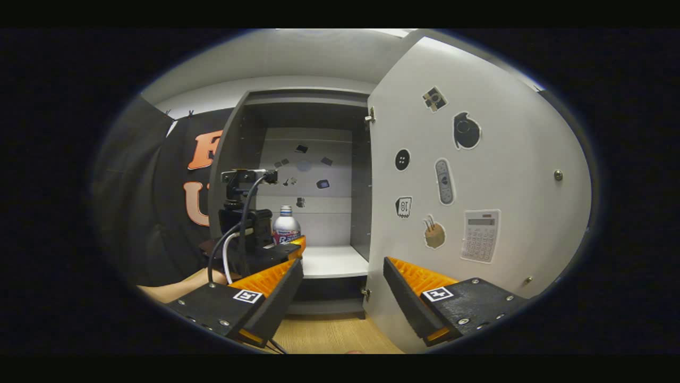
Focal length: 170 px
From the look of it, pixel <460, 150> is 140 millimetres from the camera.
From where the picture was taken, pixel <341, 306> is about 487 millimetres away.
Measured point to point, pixel <338, 151> and pixel <460, 150> are 584 millimetres apart.
The distance between the lens and pixel <292, 77> is 1318 millimetres.
Measured point to point, pixel <479, 157> and pixel <341, 306> are 631 millimetres apart.
